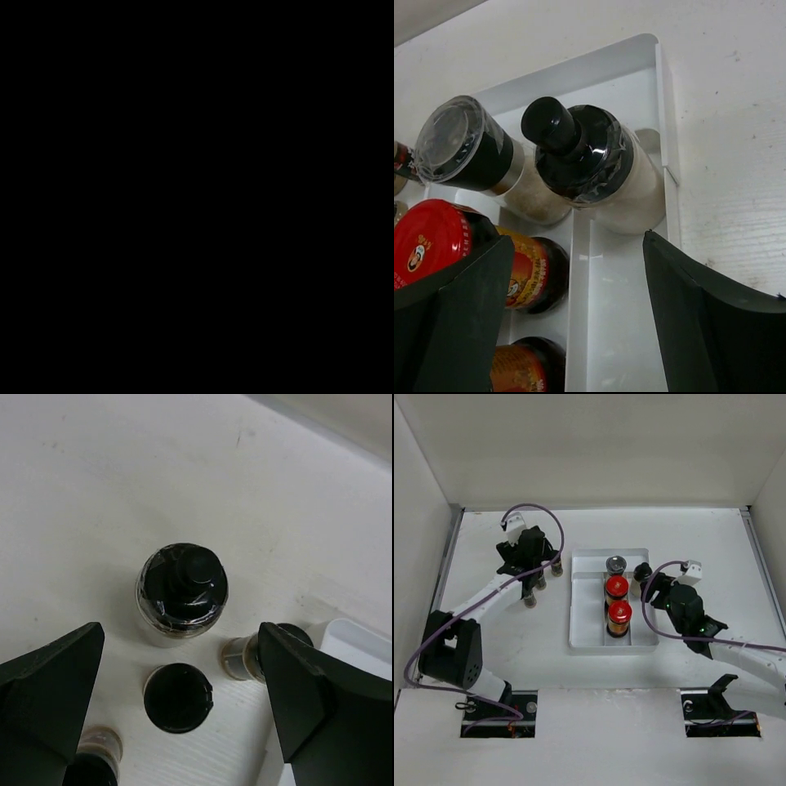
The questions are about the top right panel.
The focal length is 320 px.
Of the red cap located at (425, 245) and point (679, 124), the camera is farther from point (679, 124).
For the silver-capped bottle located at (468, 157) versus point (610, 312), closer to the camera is the silver-capped bottle located at (468, 157).
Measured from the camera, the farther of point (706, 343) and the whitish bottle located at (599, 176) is the whitish bottle located at (599, 176).
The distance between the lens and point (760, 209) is 9.4 inches.
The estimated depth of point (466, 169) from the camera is 7.9 inches.
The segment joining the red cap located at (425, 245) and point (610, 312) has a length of 6.0 inches.
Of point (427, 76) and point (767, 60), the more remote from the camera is point (427, 76).
